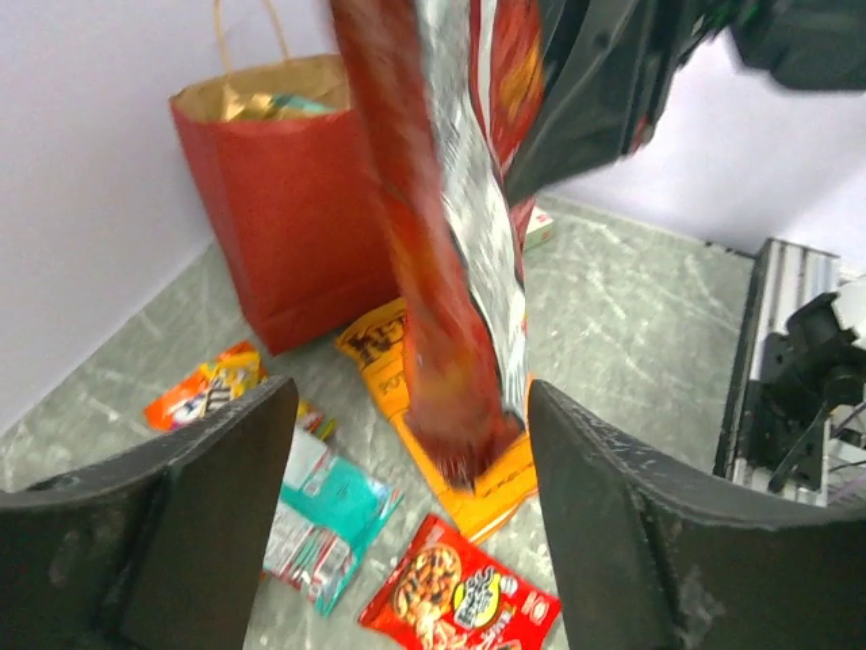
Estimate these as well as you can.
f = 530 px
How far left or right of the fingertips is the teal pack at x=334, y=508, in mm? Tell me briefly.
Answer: 93 millimetres left, approximately.
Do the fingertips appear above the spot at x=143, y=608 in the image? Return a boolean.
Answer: True.
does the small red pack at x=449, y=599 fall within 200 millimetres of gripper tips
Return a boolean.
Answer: False
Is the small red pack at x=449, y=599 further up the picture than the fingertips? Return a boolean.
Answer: False.
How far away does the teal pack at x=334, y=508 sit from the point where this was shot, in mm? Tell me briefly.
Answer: Around 495 millimetres.
